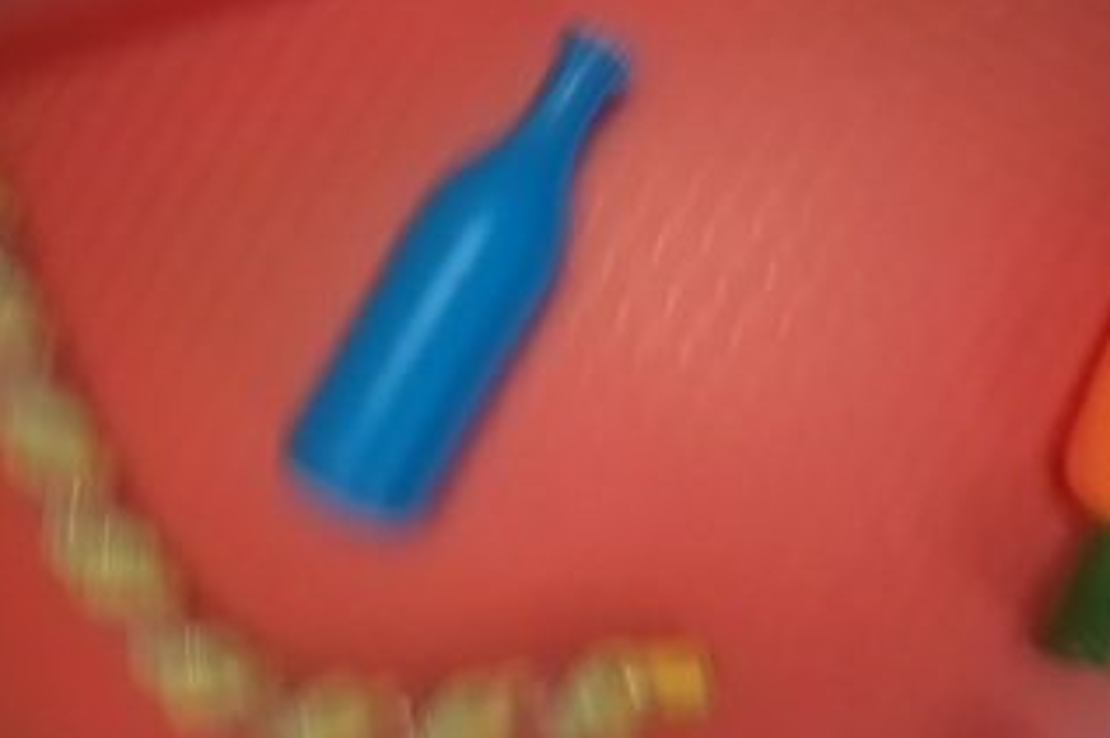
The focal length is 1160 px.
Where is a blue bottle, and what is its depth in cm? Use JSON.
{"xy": [456, 292], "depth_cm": 23.2}
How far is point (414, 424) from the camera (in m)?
0.234
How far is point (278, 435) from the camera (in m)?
0.258
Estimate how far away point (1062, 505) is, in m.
0.263
